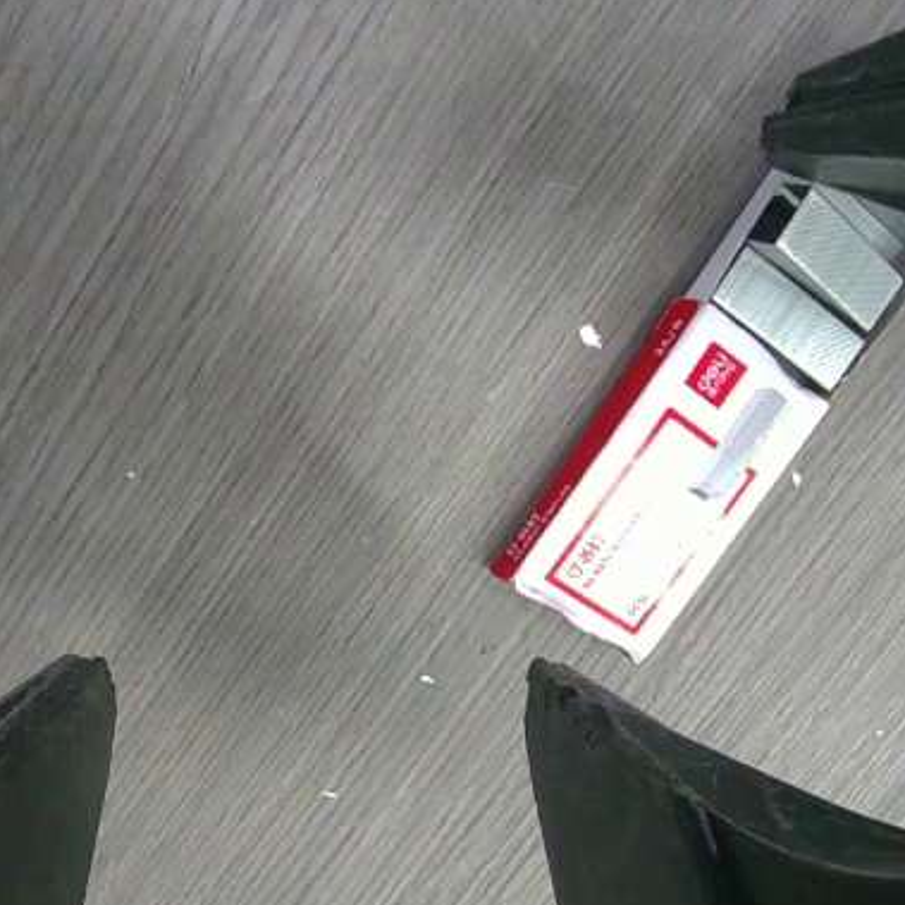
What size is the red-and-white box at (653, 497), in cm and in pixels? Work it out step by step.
True size: about 6.7 cm
Endpoints: (571, 618), (759, 344)
Apparent size = sqrt((759 - 571)^2 + (618 - 344)^2) = 332 px
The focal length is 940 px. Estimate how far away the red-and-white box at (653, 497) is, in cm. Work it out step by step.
Depth = focal length * true size / apparent size = 940 * 6.7 / 332 = 19.0 cm
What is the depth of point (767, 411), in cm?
19.1
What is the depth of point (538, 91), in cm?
17.4
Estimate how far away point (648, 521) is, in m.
0.194
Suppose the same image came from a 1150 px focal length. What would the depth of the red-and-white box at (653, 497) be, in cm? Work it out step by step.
Depth = focal length * true size / apparent size = 1150 * 6.7 / 332 = 23.2 cm
